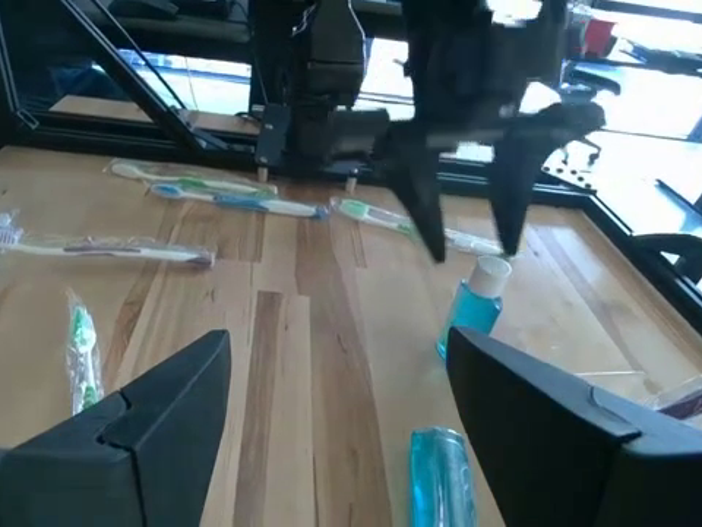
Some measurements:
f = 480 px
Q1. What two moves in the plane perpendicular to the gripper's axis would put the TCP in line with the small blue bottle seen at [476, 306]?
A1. The sideways and vertical offset from the gripper's axis to the small blue bottle seen at [476, 306] is 0.111m right and 0.089m down.

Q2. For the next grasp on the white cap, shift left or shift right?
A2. To center on the white cap, the arm must translate right.

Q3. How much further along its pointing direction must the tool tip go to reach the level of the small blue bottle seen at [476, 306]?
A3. The along-axis distance from the fingertips to the small blue bottle seen at [476, 306] works out to 0.204m.

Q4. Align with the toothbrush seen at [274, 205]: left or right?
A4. To bring the tool in line with the toothbrush seen at [274, 205], nudge it left.

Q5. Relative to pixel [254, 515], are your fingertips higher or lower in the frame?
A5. In the frame, the fingertips appear higher than pixel [254, 515].

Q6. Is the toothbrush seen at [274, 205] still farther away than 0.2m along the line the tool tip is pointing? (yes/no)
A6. Yes.

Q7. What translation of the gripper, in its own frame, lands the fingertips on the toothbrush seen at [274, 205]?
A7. Measured from the fingertips in the gripper's frame, the toothbrush seen at [274, 205] lies 0.041m left, 0.066m down and 0.409m forward.

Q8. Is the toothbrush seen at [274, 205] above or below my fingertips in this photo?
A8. In the photo, the toothbrush seen at [274, 205] is above the fingertips.

